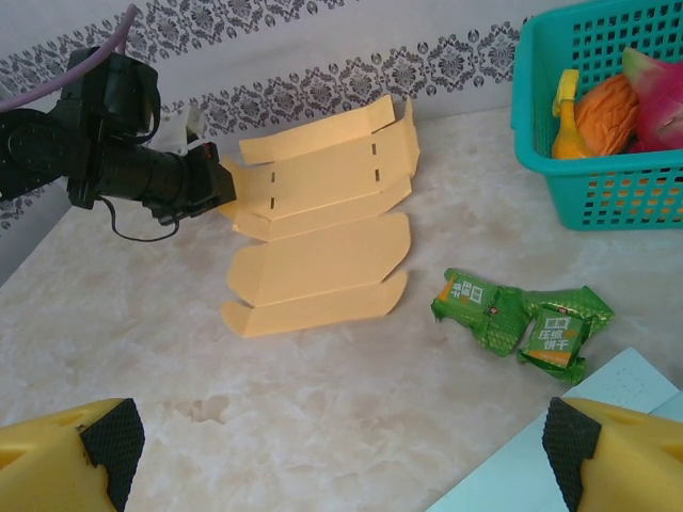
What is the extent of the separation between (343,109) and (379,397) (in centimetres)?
41.6

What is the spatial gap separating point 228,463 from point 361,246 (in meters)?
0.24

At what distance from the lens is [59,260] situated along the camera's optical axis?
671 mm

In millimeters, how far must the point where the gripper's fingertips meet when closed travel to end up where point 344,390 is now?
273

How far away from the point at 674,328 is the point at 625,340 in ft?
0.11

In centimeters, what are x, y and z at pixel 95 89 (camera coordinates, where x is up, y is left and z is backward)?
(14.7, 21.1, -35.6)

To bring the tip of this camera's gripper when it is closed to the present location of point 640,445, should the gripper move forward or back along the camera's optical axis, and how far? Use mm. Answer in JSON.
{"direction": "back", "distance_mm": 26}

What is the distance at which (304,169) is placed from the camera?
57.1 cm

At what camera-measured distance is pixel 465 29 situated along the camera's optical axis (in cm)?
47.8

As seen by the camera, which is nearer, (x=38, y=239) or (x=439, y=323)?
(x=439, y=323)

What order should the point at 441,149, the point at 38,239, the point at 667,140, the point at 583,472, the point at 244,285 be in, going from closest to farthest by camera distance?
1. the point at 583,472
2. the point at 667,140
3. the point at 244,285
4. the point at 441,149
5. the point at 38,239

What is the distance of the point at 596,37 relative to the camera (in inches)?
17.10

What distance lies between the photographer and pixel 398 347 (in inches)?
14.36

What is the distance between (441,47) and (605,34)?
17.0 cm

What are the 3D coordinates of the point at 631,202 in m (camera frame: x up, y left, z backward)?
(0.045, -0.225, -0.323)

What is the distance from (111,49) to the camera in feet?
1.19

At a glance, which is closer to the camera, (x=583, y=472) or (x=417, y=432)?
(x=583, y=472)

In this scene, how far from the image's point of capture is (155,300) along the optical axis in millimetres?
521

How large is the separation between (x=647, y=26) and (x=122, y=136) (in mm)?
529

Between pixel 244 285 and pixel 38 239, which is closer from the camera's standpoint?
pixel 244 285

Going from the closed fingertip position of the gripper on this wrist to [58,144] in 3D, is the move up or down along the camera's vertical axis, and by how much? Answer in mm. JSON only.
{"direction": "up", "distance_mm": 127}

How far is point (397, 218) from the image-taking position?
468mm

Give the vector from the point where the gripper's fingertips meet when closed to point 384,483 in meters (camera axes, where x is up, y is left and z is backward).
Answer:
(-0.124, -0.030, -0.204)

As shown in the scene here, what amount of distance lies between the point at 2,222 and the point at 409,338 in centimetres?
76.7

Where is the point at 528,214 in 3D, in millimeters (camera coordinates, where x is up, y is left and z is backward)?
(45, -184, -411)

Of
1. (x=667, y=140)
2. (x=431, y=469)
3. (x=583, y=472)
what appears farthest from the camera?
(x=667, y=140)

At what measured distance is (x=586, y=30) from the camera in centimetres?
43.4
